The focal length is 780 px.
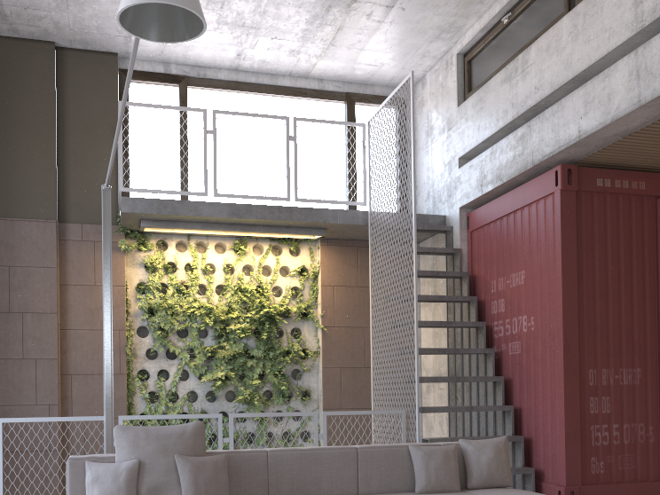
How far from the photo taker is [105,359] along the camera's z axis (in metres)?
5.68

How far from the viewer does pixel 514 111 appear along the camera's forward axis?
7.86 metres

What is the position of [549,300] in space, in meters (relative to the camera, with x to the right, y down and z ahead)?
(2.03, 0.48, 7.20)

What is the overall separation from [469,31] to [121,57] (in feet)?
13.1

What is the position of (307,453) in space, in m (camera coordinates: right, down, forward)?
(-0.15, 1.36, 5.02)

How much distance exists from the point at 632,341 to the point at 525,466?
61.4 inches

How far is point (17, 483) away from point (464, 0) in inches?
271

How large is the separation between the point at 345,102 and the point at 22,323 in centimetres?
476

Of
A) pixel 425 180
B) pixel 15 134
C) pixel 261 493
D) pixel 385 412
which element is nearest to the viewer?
pixel 261 493

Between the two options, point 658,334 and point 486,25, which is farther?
point 486,25

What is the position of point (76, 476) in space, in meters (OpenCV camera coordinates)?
(-1.55, 1.39, 4.61)

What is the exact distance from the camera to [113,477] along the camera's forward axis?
448 centimetres

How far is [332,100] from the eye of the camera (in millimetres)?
10287

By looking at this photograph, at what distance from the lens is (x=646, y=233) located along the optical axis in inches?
289

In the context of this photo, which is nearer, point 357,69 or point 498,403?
point 498,403

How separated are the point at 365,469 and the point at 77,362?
4711 mm

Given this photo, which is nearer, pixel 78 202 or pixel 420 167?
pixel 78 202

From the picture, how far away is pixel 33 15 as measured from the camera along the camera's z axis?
864cm

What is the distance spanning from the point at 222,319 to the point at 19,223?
2.43 metres

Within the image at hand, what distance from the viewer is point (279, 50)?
9.46 metres

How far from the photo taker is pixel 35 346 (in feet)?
27.8

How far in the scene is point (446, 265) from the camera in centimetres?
917

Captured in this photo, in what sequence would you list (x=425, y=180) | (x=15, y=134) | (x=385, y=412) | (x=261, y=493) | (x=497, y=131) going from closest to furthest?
(x=261, y=493)
(x=385, y=412)
(x=497, y=131)
(x=15, y=134)
(x=425, y=180)
